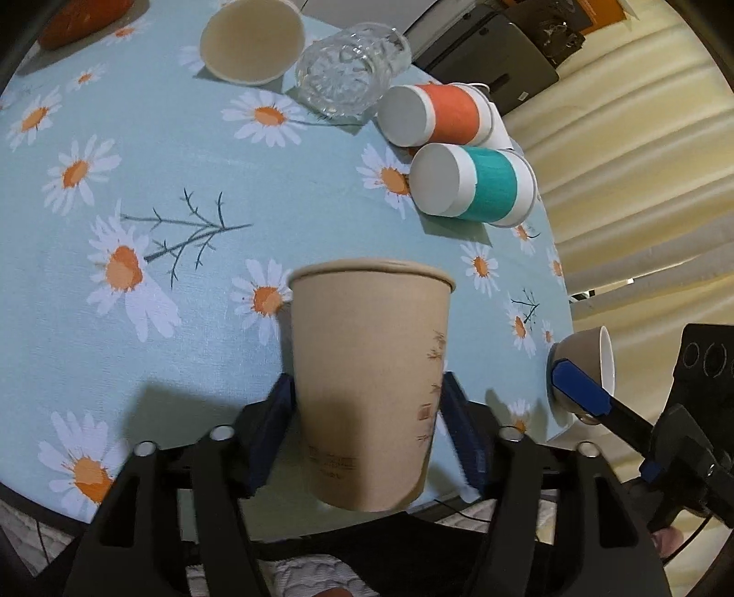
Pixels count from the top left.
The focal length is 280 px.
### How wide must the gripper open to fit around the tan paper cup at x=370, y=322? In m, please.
0.052 m

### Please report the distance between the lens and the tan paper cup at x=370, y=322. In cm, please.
8.4 cm

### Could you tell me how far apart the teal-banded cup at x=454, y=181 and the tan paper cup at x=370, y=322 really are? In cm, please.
13.1 cm

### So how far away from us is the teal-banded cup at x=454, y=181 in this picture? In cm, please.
16.6 cm

